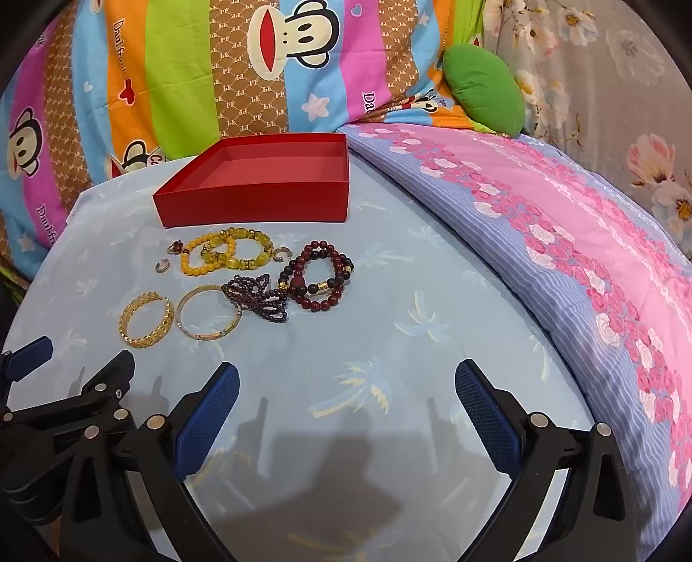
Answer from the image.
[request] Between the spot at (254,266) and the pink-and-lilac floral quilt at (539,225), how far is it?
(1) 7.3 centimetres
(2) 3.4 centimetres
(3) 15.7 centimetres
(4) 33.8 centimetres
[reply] 4
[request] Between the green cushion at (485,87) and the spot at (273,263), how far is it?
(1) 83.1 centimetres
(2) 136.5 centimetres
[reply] 1
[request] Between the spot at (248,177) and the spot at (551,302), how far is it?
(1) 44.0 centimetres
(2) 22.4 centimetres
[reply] 1
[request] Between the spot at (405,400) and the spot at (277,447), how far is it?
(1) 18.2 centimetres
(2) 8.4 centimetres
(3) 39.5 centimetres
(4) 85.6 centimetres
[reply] 2
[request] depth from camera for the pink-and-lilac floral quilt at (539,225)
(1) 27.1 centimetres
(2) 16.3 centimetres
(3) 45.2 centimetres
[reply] 1
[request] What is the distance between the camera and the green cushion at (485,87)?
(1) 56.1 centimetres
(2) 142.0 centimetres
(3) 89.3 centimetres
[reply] 1
